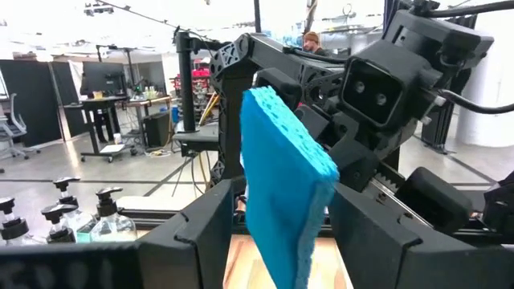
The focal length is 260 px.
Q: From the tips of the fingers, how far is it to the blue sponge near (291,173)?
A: 1.5 cm
